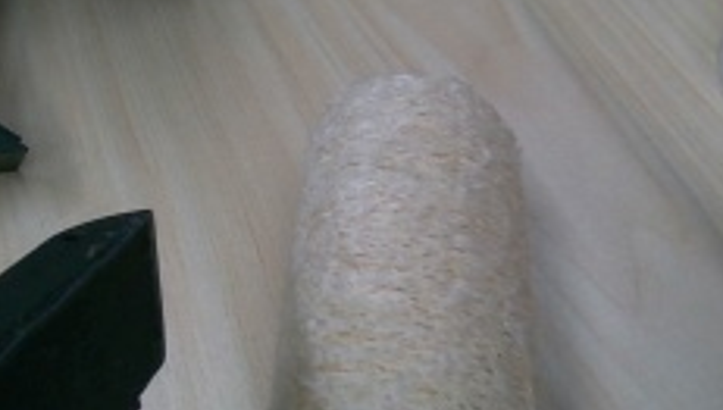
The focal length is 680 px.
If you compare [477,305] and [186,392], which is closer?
[477,305]

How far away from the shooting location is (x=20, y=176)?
195 mm

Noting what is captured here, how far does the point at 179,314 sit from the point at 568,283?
9.3 centimetres

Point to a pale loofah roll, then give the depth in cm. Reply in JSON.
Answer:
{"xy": [411, 314], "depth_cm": 10.9}

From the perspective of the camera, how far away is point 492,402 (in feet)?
0.343

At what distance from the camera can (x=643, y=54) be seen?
19.3 cm

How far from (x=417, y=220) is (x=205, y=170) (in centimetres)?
8.9

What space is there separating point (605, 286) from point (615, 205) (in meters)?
0.023

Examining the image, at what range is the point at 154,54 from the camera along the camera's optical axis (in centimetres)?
21.5

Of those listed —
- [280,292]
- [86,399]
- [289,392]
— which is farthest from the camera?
[280,292]

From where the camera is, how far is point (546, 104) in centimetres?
18.8

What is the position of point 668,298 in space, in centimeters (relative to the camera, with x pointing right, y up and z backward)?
(7.2, -2.2, -15.5)

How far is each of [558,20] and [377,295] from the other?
131 millimetres

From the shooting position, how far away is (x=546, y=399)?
146 mm

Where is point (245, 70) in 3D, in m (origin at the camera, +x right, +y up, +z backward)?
(-0.035, 0.041, -0.207)

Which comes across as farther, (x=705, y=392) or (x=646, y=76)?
(x=646, y=76)

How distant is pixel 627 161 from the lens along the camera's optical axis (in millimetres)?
175

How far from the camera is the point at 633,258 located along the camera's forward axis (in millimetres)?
161
